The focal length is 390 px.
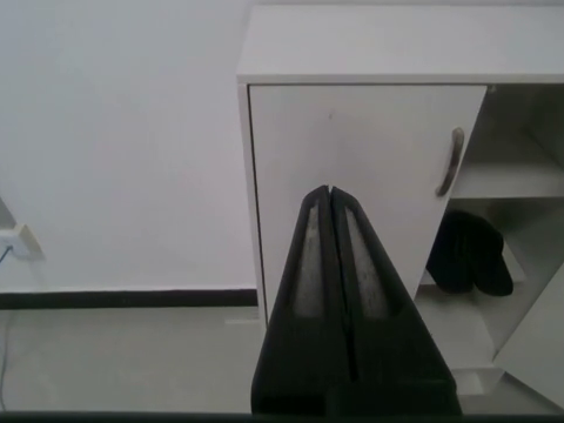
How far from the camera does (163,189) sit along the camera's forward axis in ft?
2.86

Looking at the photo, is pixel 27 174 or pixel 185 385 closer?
pixel 27 174

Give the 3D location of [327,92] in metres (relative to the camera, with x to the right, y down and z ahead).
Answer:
(0.047, -0.124, 0.403)

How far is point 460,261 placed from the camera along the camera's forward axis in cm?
76.3

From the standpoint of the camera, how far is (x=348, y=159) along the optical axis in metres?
0.46

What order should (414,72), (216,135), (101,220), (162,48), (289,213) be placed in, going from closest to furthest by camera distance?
(414,72)
(289,213)
(162,48)
(216,135)
(101,220)

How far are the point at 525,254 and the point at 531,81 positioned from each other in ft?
1.54

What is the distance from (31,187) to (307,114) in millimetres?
728

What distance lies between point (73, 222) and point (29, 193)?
0.358 feet

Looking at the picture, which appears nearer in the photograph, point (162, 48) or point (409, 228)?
point (409, 228)

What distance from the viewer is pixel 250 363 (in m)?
1.02

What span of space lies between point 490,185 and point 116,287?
3.152 ft

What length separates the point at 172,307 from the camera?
3.738 feet

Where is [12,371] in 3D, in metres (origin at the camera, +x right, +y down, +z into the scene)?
(-0.694, 0.414, 1.018)

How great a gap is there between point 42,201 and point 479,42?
35.65 inches

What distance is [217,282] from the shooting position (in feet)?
3.55

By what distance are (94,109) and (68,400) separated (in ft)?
2.33

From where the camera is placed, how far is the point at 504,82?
0.40m

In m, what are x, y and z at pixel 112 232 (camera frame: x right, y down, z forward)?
(-0.411, 0.050, 0.956)

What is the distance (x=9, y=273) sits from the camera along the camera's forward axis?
105.2 centimetres

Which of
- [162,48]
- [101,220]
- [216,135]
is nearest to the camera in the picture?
[162,48]

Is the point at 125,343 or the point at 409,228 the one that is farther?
the point at 125,343

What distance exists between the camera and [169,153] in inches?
31.79
